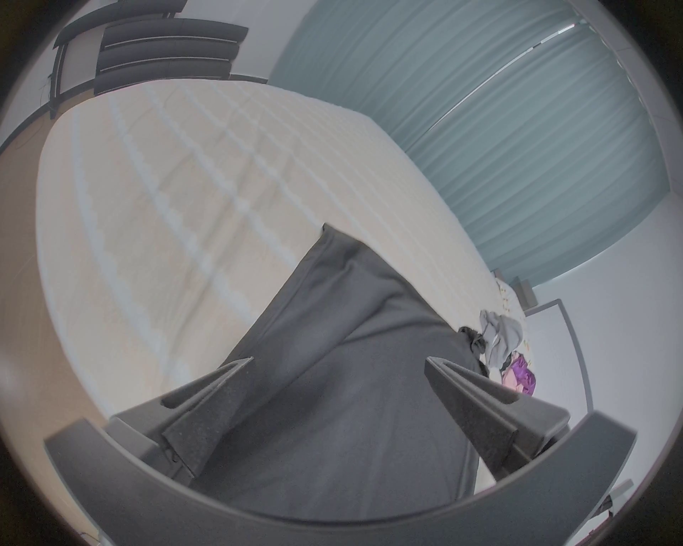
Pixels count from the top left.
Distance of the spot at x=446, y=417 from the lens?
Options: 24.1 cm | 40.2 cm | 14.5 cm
24.1 cm

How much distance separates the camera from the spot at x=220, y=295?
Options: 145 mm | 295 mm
145 mm

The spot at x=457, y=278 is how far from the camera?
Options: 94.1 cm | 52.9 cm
52.9 cm

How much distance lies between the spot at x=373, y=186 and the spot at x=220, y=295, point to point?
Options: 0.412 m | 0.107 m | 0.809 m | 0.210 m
0.412 m

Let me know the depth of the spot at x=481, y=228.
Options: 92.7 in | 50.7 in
50.7 in

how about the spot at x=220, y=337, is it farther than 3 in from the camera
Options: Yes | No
Yes

